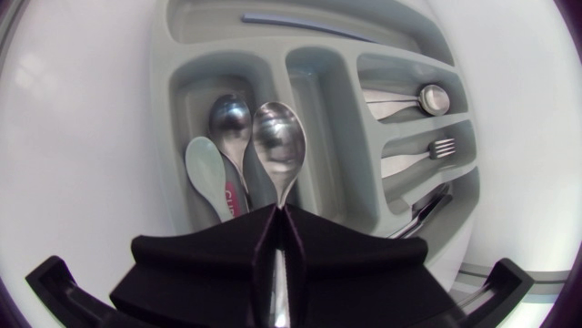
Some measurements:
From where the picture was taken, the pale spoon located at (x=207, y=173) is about 117 mm away.
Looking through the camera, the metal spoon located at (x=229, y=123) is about 113 mm away.
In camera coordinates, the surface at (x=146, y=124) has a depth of 114 mm.
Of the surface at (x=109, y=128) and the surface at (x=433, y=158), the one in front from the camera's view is the surface at (x=109, y=128).
